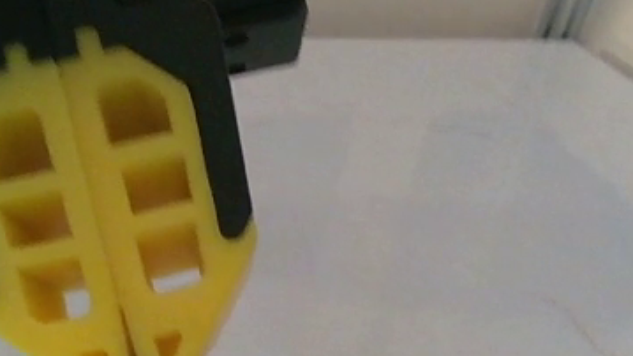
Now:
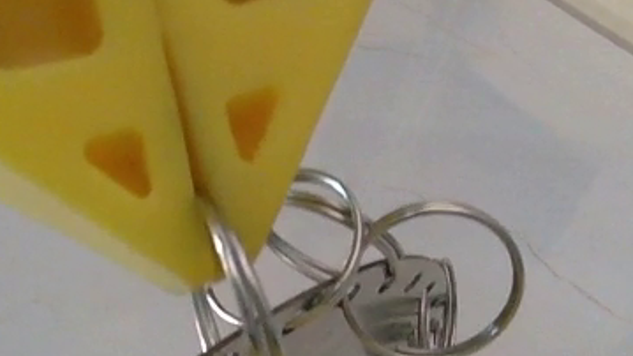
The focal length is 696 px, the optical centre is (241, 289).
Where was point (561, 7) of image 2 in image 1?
out of view
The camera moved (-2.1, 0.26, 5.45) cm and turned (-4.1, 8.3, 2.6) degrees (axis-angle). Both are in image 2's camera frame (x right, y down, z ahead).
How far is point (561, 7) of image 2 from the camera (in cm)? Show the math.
Same point in image 1: out of view, so can't triangulate
Estimated depth ~ 68.6 cm
